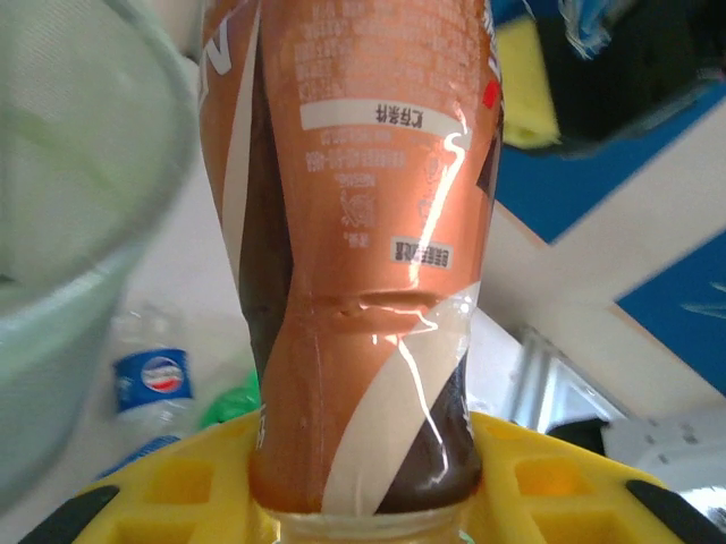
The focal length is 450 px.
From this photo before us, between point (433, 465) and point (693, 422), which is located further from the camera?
point (693, 422)

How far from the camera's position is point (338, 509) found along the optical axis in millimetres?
62

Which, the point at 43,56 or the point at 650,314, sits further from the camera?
the point at 650,314

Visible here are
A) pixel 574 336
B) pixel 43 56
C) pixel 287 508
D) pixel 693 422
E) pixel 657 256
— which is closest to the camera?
pixel 287 508

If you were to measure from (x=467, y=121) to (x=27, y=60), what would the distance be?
27.5 centimetres

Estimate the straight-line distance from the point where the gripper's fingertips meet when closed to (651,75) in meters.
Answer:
0.170

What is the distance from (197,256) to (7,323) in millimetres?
207

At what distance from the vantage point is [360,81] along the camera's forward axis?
2.51 inches

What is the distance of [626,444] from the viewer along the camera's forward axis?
38.6cm

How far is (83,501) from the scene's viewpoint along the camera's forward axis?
0.061 metres

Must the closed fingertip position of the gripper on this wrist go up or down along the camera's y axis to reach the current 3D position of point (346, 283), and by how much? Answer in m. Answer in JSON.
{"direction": "up", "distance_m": 0.033}

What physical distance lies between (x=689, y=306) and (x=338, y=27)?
718 millimetres

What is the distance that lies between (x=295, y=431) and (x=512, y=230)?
2.160ft

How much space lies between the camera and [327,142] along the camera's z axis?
64mm

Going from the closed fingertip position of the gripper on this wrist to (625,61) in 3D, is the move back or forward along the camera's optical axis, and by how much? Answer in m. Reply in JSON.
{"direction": "forward", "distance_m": 0.085}

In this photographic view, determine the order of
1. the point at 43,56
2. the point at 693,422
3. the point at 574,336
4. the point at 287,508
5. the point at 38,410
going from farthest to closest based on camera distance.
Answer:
the point at 574,336 > the point at 693,422 > the point at 38,410 > the point at 43,56 > the point at 287,508

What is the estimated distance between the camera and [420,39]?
6.6 cm

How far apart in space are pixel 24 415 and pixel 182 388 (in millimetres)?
100

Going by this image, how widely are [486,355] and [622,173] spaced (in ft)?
0.985

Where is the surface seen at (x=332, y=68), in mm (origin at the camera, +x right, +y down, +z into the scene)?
(-4, -29, 63)

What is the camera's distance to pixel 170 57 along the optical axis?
20.3cm

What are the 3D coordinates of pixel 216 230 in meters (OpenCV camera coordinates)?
(-0.175, -0.048, 0.530)

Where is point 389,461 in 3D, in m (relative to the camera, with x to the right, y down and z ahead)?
(0.004, 0.027, 0.062)

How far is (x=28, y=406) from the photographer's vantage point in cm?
30.3

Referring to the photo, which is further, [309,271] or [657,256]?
[657,256]

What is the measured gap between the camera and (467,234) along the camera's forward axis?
0.239ft

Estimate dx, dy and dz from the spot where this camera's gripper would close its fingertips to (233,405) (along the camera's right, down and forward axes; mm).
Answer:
(-104, 70, 256)
